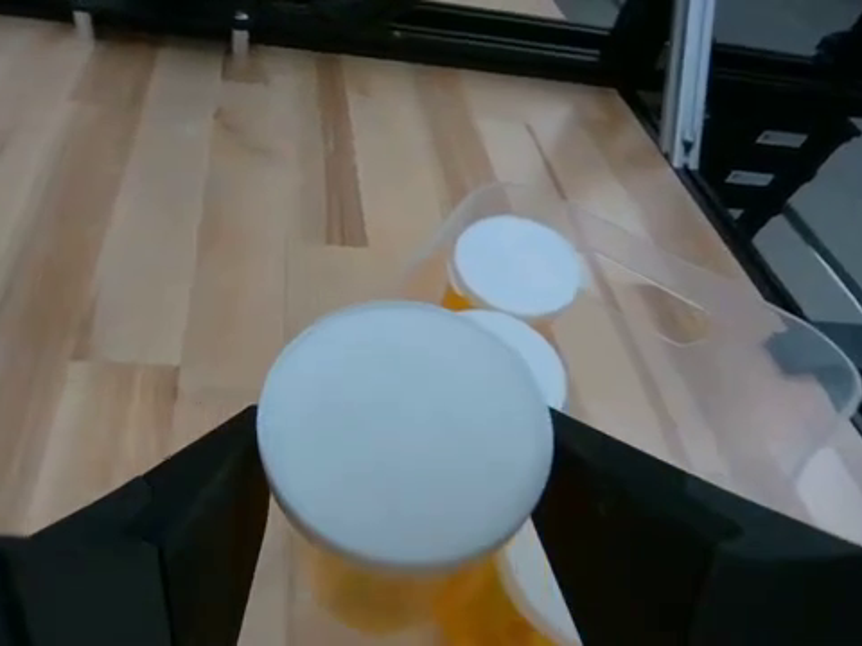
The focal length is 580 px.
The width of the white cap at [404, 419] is 4.3 cm.
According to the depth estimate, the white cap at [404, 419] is 8.6 cm from the camera.
